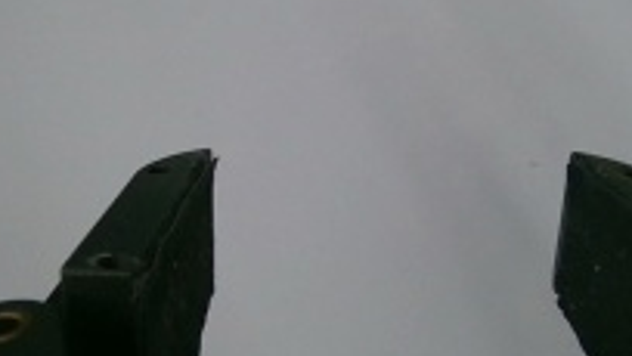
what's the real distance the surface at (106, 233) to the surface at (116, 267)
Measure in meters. 0.006
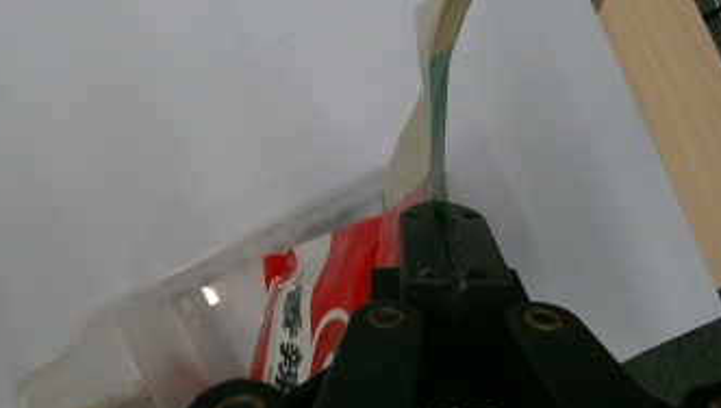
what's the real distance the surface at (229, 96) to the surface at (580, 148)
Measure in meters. 0.248
